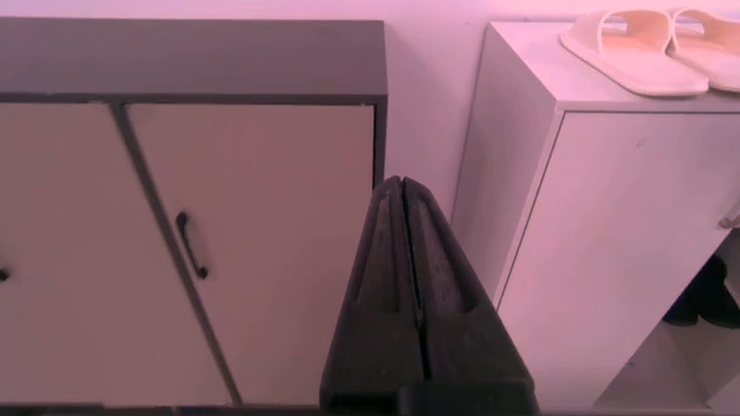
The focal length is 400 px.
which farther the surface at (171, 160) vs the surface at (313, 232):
the surface at (313, 232)
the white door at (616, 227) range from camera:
53.1 centimeters
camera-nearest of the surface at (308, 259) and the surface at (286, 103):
the surface at (286, 103)
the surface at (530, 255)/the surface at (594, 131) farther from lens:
the surface at (530, 255)
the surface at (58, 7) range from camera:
65.2 centimeters
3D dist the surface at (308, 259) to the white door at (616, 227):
41.6 centimeters
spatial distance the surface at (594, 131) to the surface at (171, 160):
47.4 centimeters
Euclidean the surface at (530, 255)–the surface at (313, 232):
30.0 centimeters
